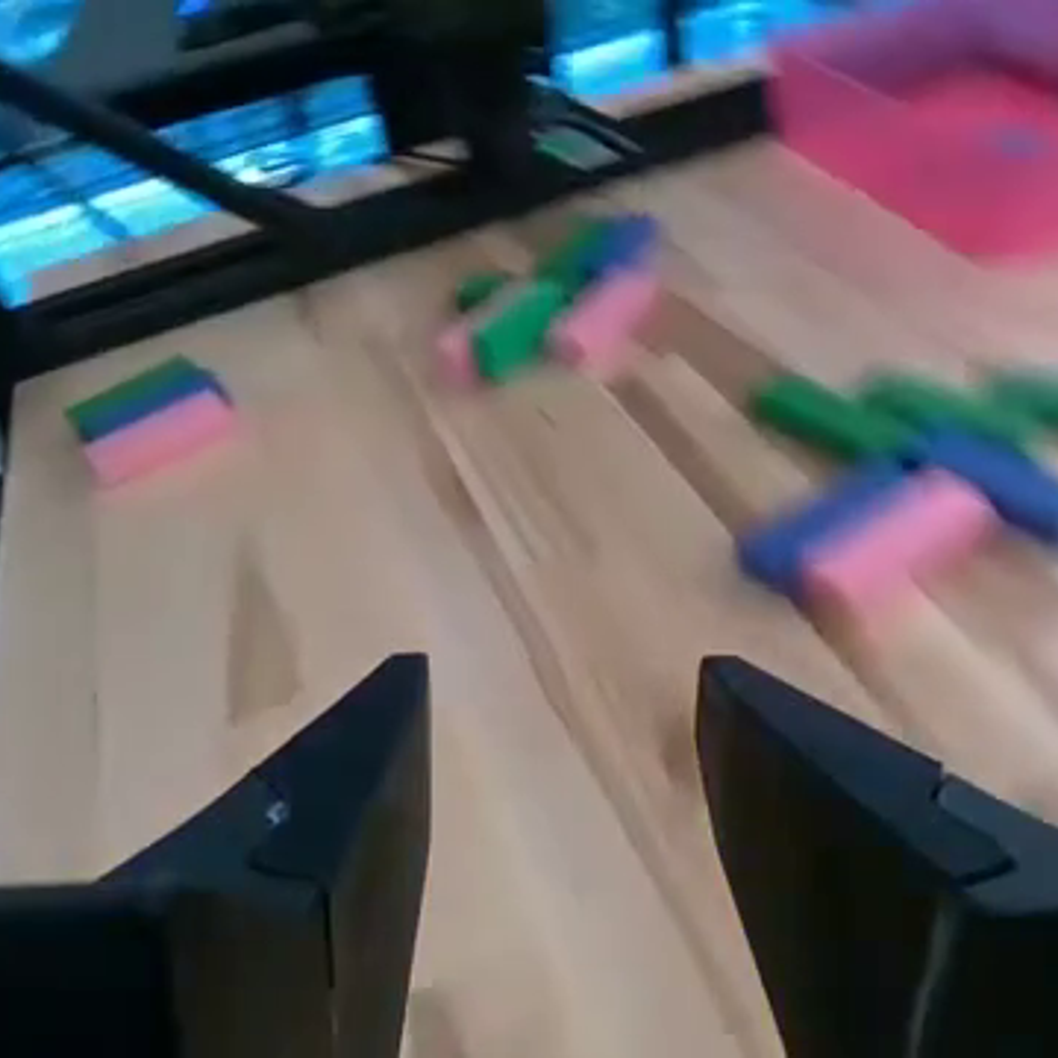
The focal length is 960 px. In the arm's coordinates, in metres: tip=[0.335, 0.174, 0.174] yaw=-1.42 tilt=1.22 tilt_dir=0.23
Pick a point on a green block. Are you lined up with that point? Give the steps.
Green block: pixel (803, 409)
Going straight down, the gripper lands: below the picture
Error right in the picture ≈ 0.088 m
Error up in the picture ≈ 0.282 m
Picture right, in the arm's axes = (cos(yaw), sin(yaw)) = (cos(-1.42), sin(-1.42)) = (0.150, -0.989)
Picture up, in the arm's axes = (-sin(yaw), cos(yaw)) = (0.989, 0.150)
Move = error right · picture right + error up · picture up = 0.088 · (0.150, -0.989) + 0.282 · (0.989, 0.150) = (0.292, -0.045) m
Target = tip + move = (0.335, 0.174) + (0.292, -0.045) = (0.627, 0.129) m
Distance to move = √(0.292² + (-0.045)²) = 0.295 m
Lined up (within 0.02 m)? 0.295 ≥ 0.02, so no
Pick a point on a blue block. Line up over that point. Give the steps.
Blue block: pixel (783, 542)
Going straight down, the gripper lands: below the picture
Error right in the picture ≈ 0.061 m
Error up in the picture ≈ 0.200 m
Picture right, in the arm's axes = (cos(yaw), sin(yaw)) = (cos(-1.42), sin(-1.42)) = (0.150, -0.989)
Picture up, in the arm's axes = (-sin(yaw), cos(yaw)) = (0.989, 0.150)
Move = error right · picture right + error up · picture up = 0.061 · (0.150, -0.989) + 0.200 · (0.989, 0.150) = (0.207, -0.030) m
Target = tip + move = (0.335, 0.174) + (0.207, -0.030) = (0.542, 0.144) m
Distance to move = √(0.207² + (-0.030)²) = 0.209 m
Lined up before moving (within 0.02 m)? 0.209 ≥ 0.02, so no
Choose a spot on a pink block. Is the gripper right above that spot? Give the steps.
Pink block: pixel (933, 524)
Going straight down, the gripper lands: below the picture
Error right in the picture ≈ 0.116 m
Error up in the picture ≈ 0.200 m
Picture right, in the arm's axes = (cos(yaw), sin(yaw)) = (cos(-1.42), sin(-1.42)) = (0.150, -0.989)
Picture up, in the arm's axes = (-sin(yaw), cos(yaw)) = (0.989, 0.150)
Move = error right · picture right + error up · picture up = 0.116 · (0.150, -0.989) + 0.200 · (0.989, 0.150) = (0.215, -0.085) m
Target = tip + move = (0.335, 0.174) + (0.215, -0.085) = (0.550, 0.089) m
Distance to move = √(0.215² + (-0.085)²) = 0.231 m
Lined up (within 0.02 m)? 0.231 ≥ 0.02, so no
